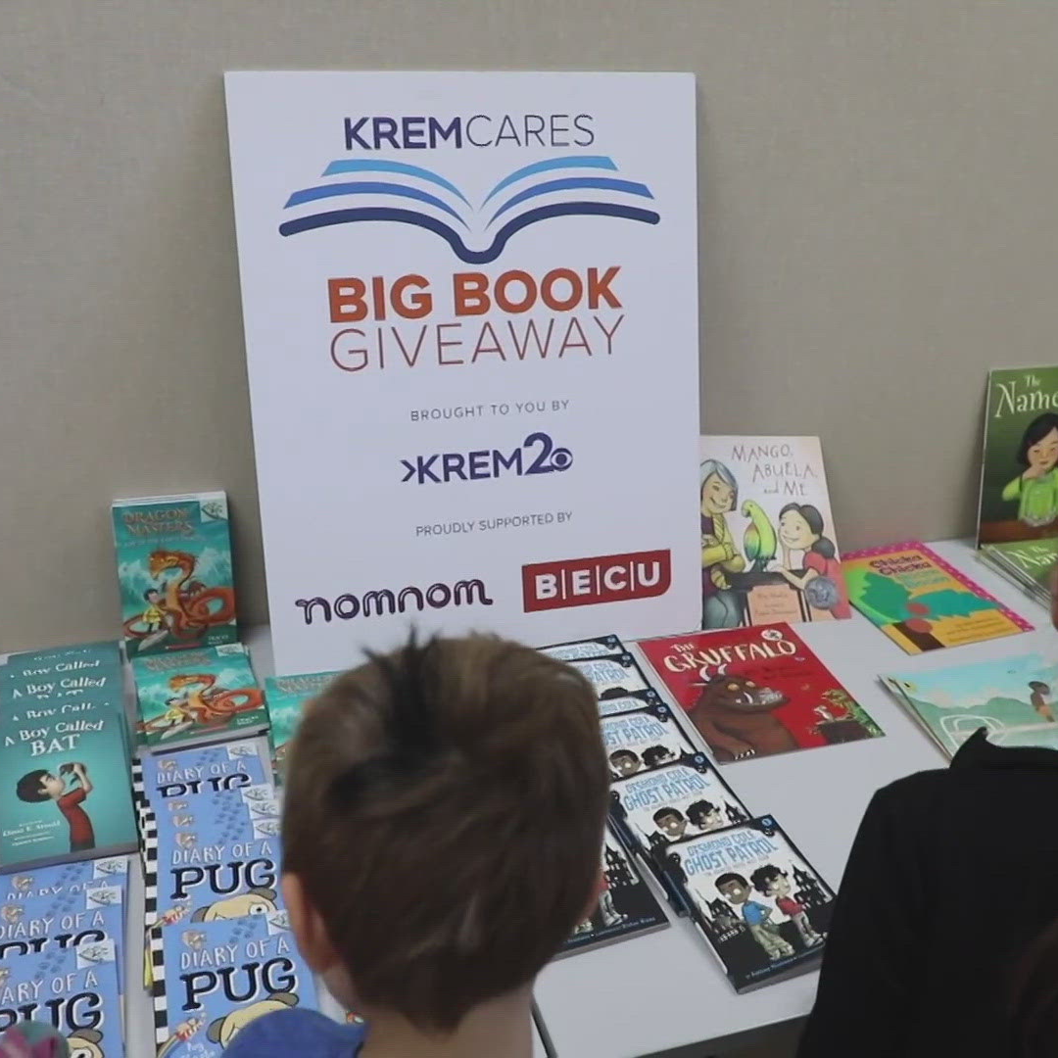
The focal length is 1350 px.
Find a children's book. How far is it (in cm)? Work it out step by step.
Pixel: (757, 692)
Endpoints: (645, 655), (880, 733)
Apparent size = √((880 − 645)² + (733 − 655)²) = 248 px
Real size ≈ 29.1 cm
Depth = focal length × real size ÷ apparent size = 1350 × 29.1 ÷ 248 = 158.4 cm
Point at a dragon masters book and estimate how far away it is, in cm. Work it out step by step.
Pixel: (175, 571)
Endpoints: (170, 496), (181, 649)
Apparent size = √((181 − 170)² + (649 − 496)²) = 153 px
Real size ≈ 18.0 cm
Depth = focal length × real size ÷ apparent size = 1350 × 18.0 ÷ 153 = 158.8 cm
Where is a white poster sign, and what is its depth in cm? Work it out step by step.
Pixel: (469, 355)
Endpoints: (453, 77), (486, 625)
Apparent size = √((486 − 453)² + (625 − 77)²) = 549 px
Real size ≈ 63.2 cm
Depth = focal length × real size ÷ apparent size = 1350 × 63.2 ÷ 549 = 155.4 cm
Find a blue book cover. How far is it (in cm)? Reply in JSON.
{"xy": [40, 998], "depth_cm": 116.7}
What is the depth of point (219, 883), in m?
1.289
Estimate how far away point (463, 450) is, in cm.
157.6
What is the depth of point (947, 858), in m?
1.066
